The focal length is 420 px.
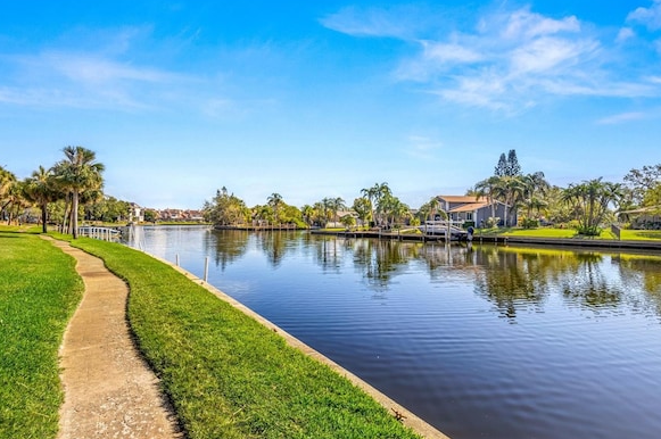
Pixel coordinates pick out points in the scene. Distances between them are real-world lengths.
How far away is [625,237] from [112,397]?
58020 millimetres

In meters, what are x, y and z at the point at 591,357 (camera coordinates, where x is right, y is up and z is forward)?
(6.03, -3.21, 9.88)

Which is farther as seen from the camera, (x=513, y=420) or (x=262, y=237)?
(x=262, y=237)

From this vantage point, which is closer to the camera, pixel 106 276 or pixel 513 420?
pixel 513 420

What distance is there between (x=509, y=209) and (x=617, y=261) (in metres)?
43.3

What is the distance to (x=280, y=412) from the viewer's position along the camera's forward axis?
483 centimetres

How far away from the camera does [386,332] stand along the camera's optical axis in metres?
11.6

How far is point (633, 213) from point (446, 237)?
30.4 metres

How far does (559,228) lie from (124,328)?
72828mm

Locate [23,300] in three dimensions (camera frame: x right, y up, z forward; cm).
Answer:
(-732, -194, 975)

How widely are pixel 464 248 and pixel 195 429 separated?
47.4 meters

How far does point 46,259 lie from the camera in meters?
18.8

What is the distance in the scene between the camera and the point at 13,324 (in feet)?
25.2

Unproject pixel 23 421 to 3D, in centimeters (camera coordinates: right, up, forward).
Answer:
(-324, -213, 430)

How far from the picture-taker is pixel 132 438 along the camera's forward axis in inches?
169

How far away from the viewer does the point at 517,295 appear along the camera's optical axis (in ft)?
59.4

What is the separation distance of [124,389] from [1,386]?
1404 mm

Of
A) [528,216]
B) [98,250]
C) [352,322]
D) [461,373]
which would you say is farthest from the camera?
[528,216]

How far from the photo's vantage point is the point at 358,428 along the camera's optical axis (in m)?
4.62

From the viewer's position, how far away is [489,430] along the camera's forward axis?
6256mm

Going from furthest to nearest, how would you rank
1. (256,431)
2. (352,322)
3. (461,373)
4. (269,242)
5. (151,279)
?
(269,242) > (151,279) > (352,322) > (461,373) > (256,431)

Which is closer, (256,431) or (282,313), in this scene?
(256,431)

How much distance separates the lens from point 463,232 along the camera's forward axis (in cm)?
6221
